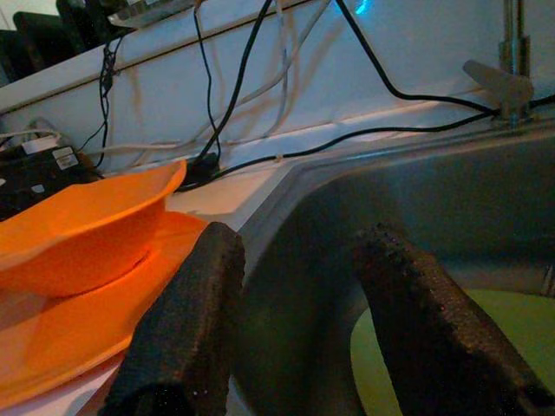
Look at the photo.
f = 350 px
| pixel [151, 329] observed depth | 6.1 cm |
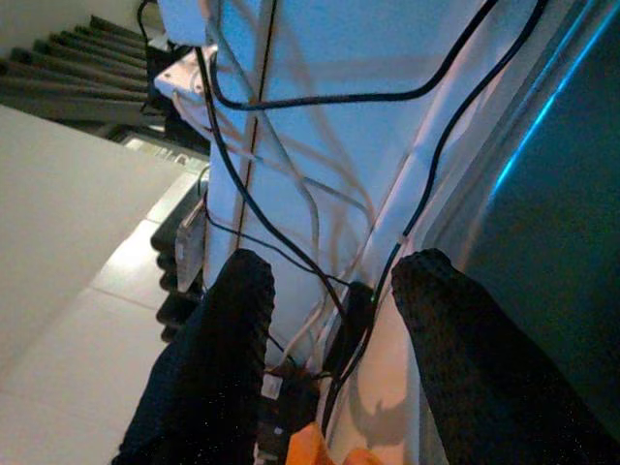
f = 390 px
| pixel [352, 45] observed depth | 32.4 cm |
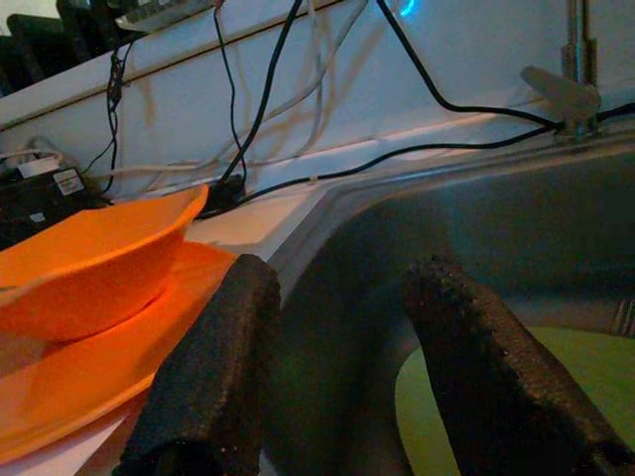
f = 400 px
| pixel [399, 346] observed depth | 39.6 cm |
